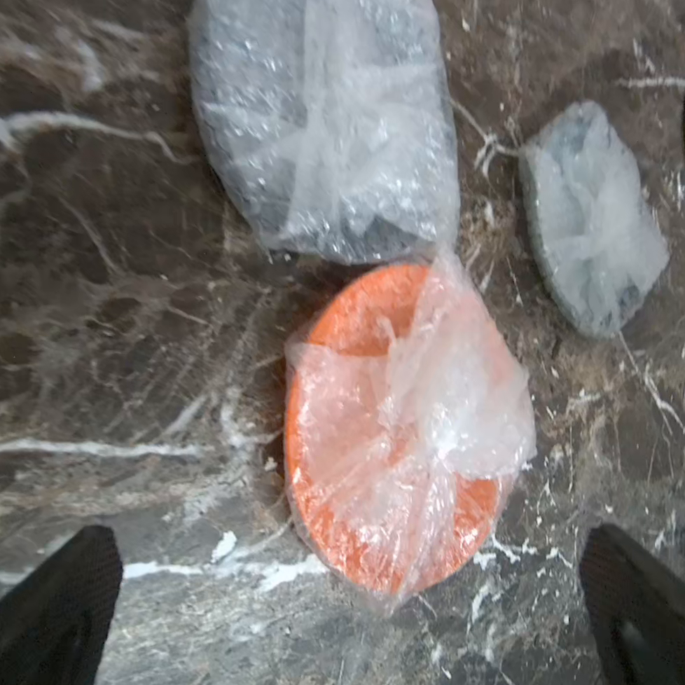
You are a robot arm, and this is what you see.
Input: left or right of the jaws: the bubble wrap at (414, 419)
A) right
B) left
Output: A)
Input: i need the depth for the bubble wrap at (414, 419)
A) 0.21 m
B) 0.10 m
Output: A)
